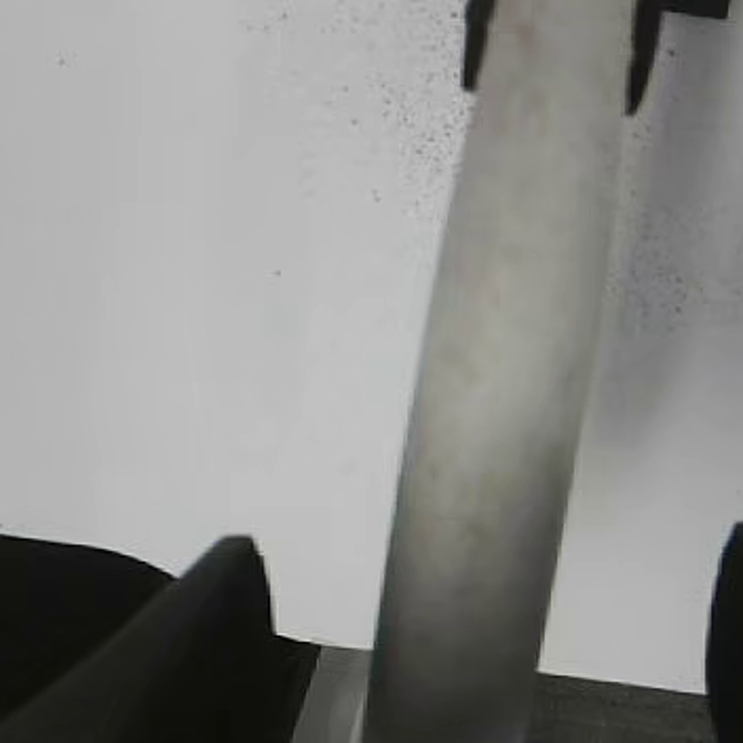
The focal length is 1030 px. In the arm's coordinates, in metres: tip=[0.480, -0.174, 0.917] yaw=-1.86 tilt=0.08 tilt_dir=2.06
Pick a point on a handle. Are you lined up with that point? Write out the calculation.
Handle: at (488, 353)
Where the gripper would land: (494, 616)
Offset right in the image ≈ -0.001 m
Offset up in the image ≈ 0.037 m
Image right, in the arm's axes = (cos(yaw), sin(yaw)) = (cos(-1.86), sin(-1.86)) = (-0.285, -0.958)
Image up, in the arm's axes = (-sin(yaw), cos(yaw)) = (0.958, -0.285)
Move = offset right × image right + offset up × image up = -0.001 × (-0.285, -0.958) + 0.037 × (0.958, -0.285) = (0.036, -0.010) m
New position = tip + move = (0.480, -0.174) + (0.036, -0.010) = (0.516, -0.184) m
Distance to move = √(0.036² + (-0.010)²) = 0.037 m
Lined up (within 0.02 m)? 0.037 ≥ 0.02, so no
